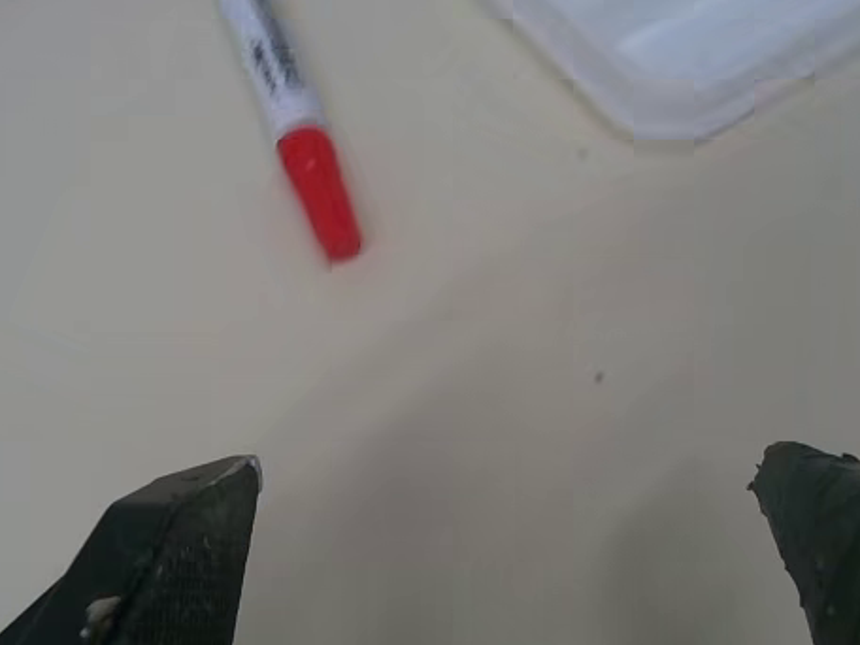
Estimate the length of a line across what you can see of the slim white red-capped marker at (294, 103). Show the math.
Real size ≈ 1.4 cm
Endpoints: (264, 116), (316, 95)
Size in pixels = √((316 − 264)² + (116 − 95)²) = 56 px
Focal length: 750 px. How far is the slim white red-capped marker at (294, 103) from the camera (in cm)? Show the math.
Depth = focal length × real size / size in pixels = 750 × 1.4 / 56 = 18.8 cm
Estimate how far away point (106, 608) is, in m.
0.063
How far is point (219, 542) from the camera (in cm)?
8.6
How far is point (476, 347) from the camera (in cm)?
16.2
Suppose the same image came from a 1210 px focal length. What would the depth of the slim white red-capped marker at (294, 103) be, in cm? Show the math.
Depth = focal length × real size / size in pixels = 1210 × 1.4 / 56 = 30.2 cm
